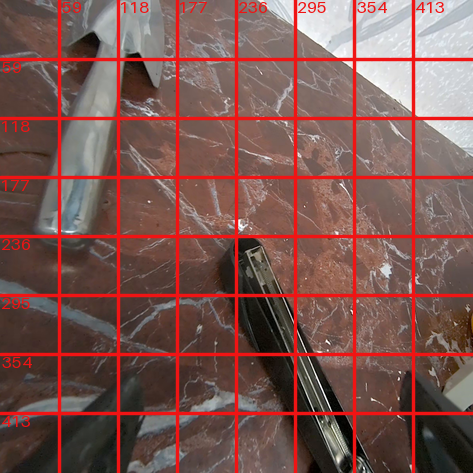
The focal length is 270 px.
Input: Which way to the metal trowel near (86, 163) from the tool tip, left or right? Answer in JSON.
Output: {"answer": "left"}
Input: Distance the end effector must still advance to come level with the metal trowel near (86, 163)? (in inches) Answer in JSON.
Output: {"answer_in": 3.1}
